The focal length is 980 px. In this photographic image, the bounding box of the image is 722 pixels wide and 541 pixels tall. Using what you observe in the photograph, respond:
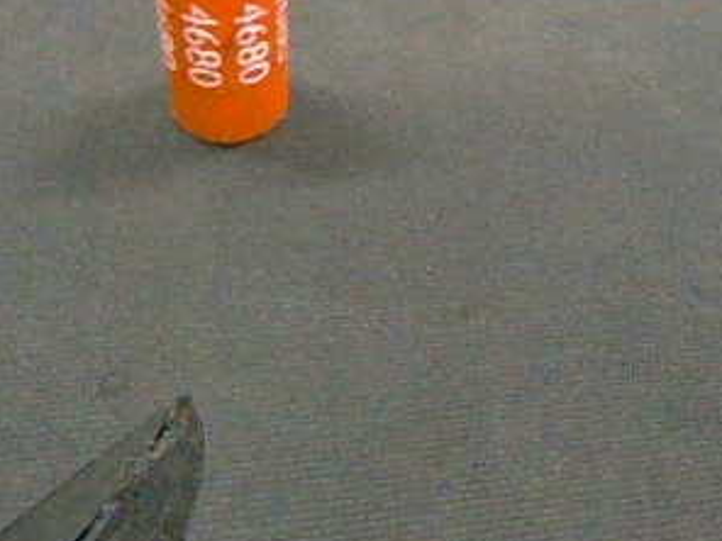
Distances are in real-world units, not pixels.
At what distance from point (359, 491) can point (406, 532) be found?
0.02 meters

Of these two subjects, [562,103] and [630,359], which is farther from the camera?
[562,103]

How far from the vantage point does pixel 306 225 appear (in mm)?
330

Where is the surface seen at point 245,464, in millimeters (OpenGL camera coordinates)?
(-31, -53, -276)

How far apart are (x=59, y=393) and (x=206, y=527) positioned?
0.06 meters

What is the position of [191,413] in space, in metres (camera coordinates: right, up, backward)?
(-0.017, -0.014, -0.102)

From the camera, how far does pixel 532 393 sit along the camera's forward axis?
293 millimetres

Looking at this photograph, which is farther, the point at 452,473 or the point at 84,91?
the point at 84,91

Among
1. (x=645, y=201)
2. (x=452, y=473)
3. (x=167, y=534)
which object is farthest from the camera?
(x=645, y=201)

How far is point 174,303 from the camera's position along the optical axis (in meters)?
0.31

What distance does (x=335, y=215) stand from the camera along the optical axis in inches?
13.12

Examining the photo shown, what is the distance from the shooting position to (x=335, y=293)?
313 millimetres

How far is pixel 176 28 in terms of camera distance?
12.43 inches

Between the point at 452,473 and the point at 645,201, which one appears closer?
the point at 452,473

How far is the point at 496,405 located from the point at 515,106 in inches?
5.42

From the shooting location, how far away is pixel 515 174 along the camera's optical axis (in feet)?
1.15

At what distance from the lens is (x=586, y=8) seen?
0.42 metres

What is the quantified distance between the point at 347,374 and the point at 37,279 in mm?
101

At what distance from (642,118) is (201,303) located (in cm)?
18.8

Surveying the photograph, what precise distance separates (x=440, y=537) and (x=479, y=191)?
13.0cm

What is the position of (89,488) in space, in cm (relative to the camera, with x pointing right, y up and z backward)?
(-2.3, -1.9, -8.9)

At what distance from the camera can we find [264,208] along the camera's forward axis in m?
0.33

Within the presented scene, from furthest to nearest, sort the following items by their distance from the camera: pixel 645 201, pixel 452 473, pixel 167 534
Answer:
pixel 645 201 → pixel 452 473 → pixel 167 534
